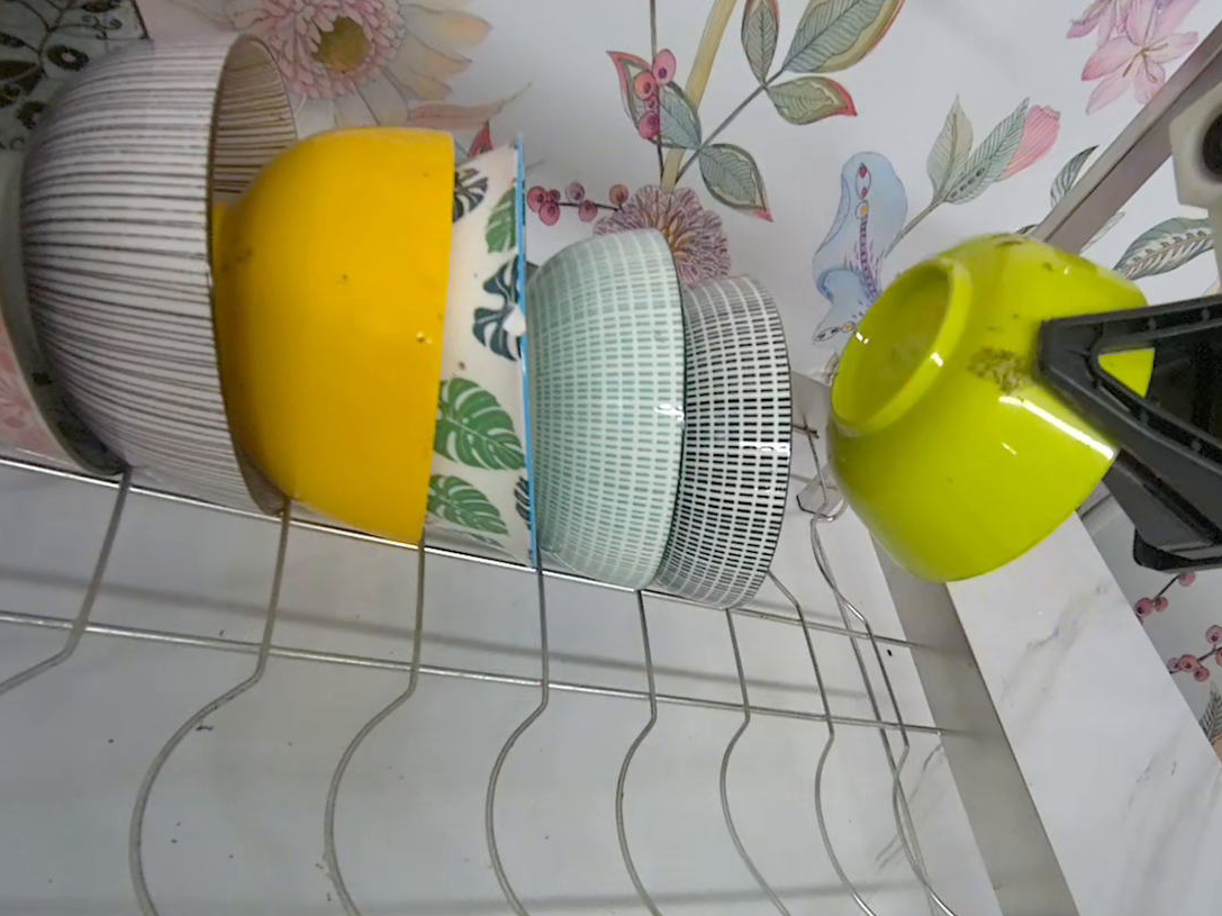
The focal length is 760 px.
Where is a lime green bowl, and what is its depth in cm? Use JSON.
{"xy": [967, 455], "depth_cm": 21.6}
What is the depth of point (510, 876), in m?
0.232
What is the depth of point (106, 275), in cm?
15.5
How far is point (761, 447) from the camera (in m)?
0.225
